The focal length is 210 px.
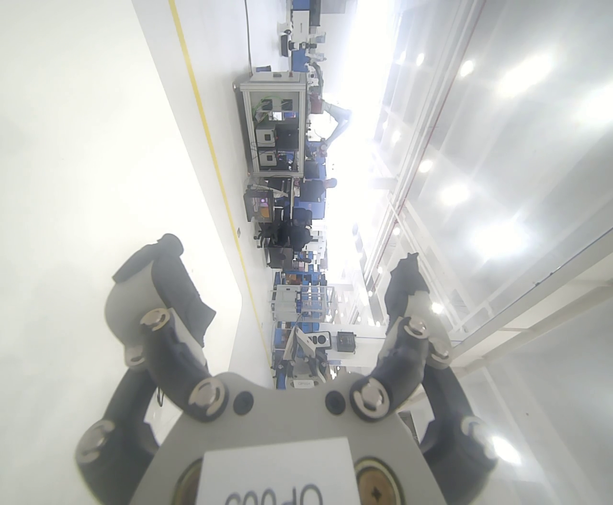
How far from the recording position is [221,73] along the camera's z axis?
2.15m

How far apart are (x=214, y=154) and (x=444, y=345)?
2.40 meters

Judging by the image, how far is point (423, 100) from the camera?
5.11 meters

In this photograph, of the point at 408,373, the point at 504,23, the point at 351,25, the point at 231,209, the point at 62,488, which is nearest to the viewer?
the point at 408,373

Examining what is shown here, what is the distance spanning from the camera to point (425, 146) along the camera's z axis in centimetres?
514.5

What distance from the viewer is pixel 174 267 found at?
10.7 centimetres

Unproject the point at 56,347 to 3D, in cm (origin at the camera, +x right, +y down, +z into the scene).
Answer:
(-25.7, 10.5, 23.1)

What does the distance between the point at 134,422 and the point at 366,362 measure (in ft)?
19.83

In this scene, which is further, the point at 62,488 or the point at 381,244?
the point at 381,244

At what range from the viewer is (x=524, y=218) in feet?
9.72

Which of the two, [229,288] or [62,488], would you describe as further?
[229,288]

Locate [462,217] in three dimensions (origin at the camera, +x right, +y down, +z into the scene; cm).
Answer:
(329.0, -66.0, 420.3)

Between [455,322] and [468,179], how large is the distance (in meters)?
2.88

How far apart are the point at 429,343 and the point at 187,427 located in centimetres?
9.1

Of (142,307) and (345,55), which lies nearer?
(142,307)

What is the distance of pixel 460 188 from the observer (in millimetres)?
4235

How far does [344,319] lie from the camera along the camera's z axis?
7.00m

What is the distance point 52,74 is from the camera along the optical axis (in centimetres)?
22.0

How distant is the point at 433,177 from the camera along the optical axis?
502.9 cm

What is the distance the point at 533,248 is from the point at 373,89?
5.86m

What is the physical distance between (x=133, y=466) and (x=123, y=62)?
458mm

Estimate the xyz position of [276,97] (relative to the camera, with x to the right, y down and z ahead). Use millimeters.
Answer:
(-225, -1886, 2625)

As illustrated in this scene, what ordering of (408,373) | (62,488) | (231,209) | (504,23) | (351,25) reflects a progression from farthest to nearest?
(351,25)
(504,23)
(231,209)
(62,488)
(408,373)
